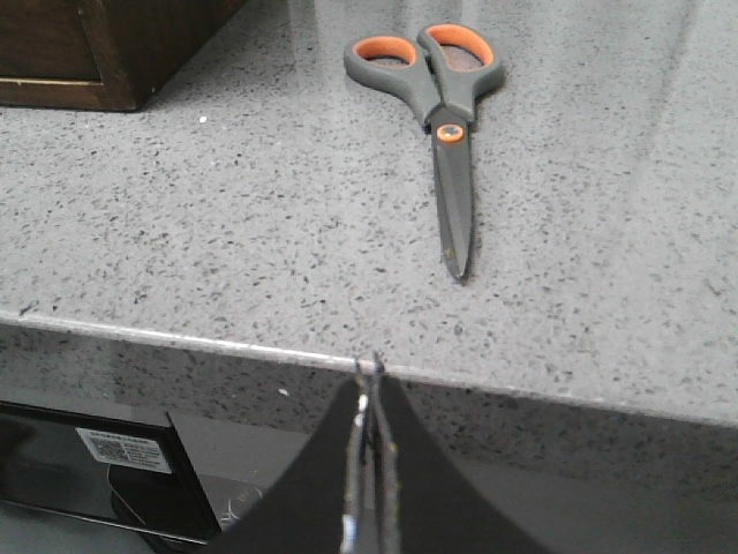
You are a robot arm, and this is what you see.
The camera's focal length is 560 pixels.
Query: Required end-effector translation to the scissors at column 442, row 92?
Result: Head 3.4 centimetres to the right, 5.3 centimetres up and 17.5 centimetres forward.
